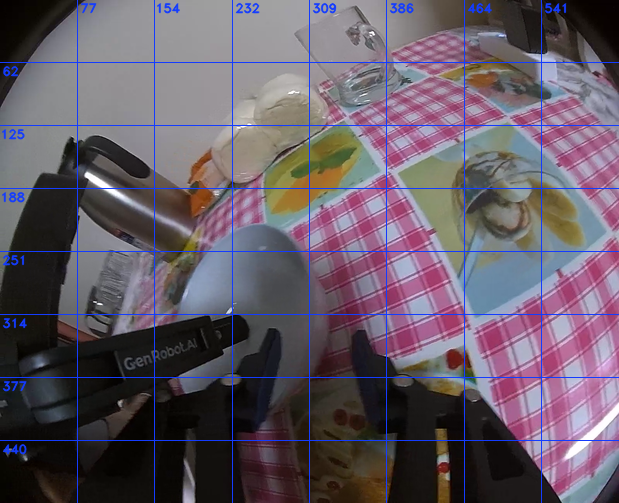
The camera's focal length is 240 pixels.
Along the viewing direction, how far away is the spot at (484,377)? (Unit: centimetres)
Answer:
Maybe 8.4 cm.
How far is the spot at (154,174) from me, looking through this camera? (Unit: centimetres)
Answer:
Looks like 28.8 cm.
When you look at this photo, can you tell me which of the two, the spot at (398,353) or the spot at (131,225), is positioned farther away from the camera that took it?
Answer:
Farther: the spot at (131,225)
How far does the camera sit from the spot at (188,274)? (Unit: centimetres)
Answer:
The spot at (188,274) sits about 29.1 cm away.
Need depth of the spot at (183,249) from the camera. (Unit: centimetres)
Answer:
It's about 33.6 cm away.
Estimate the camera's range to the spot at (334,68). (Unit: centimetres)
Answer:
Its depth is about 20.9 cm.
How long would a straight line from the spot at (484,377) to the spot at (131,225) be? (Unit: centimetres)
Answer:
Best guess: 41.9 cm.
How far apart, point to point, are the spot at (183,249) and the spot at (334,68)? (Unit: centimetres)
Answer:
Just about 33.7 cm.
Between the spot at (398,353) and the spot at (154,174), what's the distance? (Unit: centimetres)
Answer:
Roughly 39.4 cm in a straight line.
